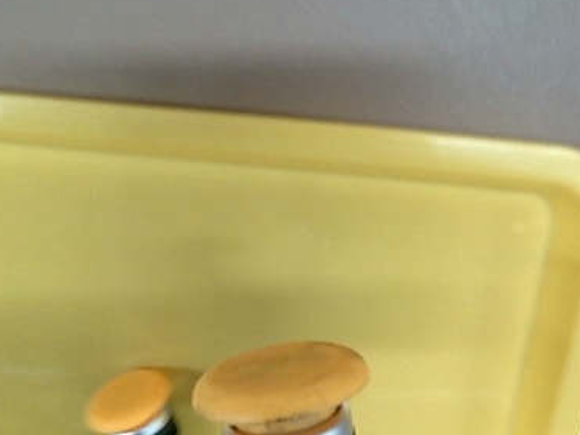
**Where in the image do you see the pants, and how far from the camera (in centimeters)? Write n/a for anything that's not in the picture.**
n/a

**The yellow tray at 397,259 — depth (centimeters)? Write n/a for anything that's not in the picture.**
27 centimetres

